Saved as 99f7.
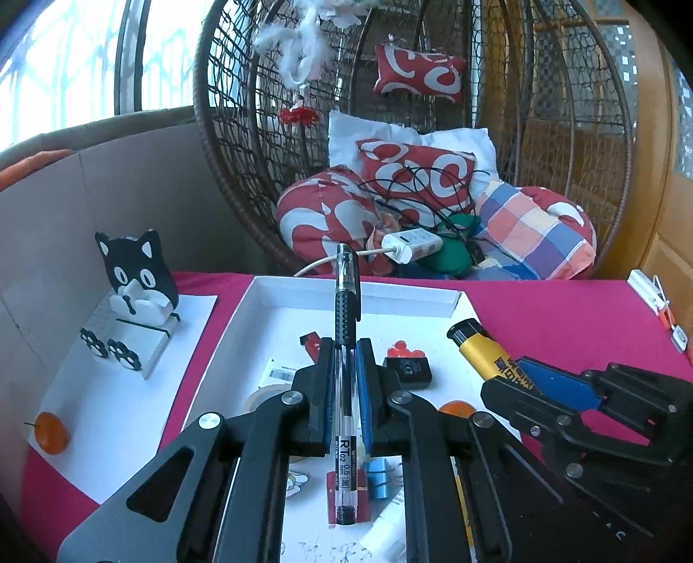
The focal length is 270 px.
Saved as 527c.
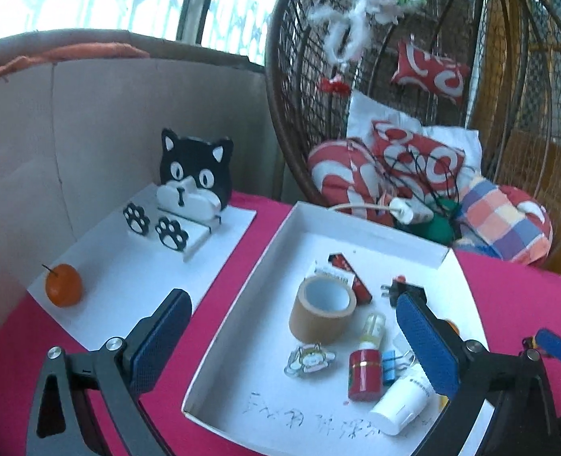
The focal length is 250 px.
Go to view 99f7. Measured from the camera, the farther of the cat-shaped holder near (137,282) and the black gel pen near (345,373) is the cat-shaped holder.
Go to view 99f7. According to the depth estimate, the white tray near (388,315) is 0.31 metres from the camera.
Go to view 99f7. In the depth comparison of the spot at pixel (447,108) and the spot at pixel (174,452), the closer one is the spot at pixel (174,452).
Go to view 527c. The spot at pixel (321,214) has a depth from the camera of 0.35 metres.
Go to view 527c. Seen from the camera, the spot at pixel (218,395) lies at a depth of 0.15 metres.
